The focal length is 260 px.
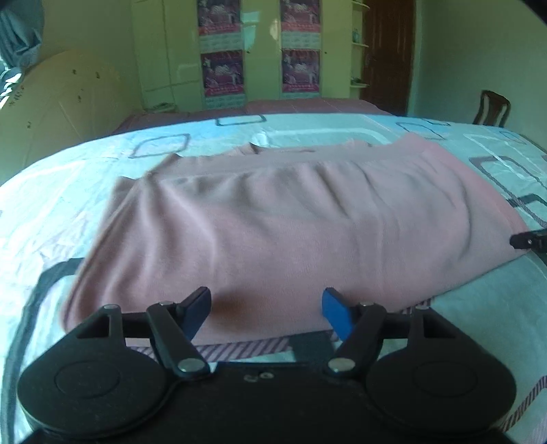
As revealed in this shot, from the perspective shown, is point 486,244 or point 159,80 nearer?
point 486,244

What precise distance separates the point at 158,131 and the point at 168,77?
80.61 inches

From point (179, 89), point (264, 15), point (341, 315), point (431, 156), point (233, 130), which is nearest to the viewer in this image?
point (341, 315)

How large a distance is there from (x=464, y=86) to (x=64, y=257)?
3372 millimetres

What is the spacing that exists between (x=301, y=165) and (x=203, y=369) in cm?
26.9

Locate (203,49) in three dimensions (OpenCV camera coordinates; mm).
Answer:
(-585, -1683, 1835)

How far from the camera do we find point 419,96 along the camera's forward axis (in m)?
2.702

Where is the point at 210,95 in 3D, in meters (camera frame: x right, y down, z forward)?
(-0.552, -1.316, 2.140)

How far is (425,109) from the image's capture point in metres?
2.664

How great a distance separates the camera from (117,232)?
0.686 feet

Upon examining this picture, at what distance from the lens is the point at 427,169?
294mm

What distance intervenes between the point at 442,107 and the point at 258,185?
11.029 ft

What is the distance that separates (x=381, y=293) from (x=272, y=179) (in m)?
0.161

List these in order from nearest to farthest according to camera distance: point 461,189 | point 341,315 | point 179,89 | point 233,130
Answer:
point 341,315 → point 461,189 → point 233,130 → point 179,89

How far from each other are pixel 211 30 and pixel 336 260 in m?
2.475

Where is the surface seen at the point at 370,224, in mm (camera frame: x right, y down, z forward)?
(84, -7, 199)

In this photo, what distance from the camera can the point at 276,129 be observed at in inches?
17.50

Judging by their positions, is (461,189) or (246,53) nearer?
(461,189)

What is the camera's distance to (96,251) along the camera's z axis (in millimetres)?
187

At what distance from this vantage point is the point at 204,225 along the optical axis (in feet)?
0.672

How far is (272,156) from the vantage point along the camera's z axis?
0.341 meters

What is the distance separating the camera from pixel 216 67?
197.8 centimetres

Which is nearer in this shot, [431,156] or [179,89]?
[431,156]
